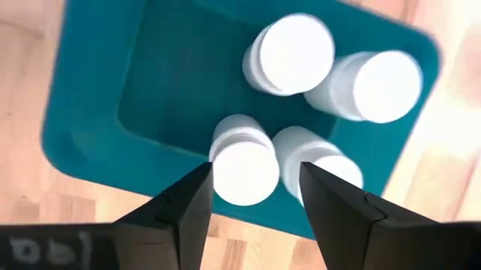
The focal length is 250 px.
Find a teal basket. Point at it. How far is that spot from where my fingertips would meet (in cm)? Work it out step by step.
Where the fingertips would meet: at (262, 175), depth: about 10.9 cm
Teal basket: at (149, 85), depth: about 17.9 cm
Forward = object depth - fingertip depth = 17.9 - 10.9 = 7.0 cm
Right of the fingertips: about -7.6 cm
Down from the fingertips: about -5.5 cm
Total distance = sqrt(forward^2 + right^2 + down^2) = sqrt(7.0^2 + (-7.6)^2 + (-5.5)^2) = 11.7 cm
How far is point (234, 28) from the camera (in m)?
0.17
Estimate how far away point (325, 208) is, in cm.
8.3
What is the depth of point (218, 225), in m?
0.21
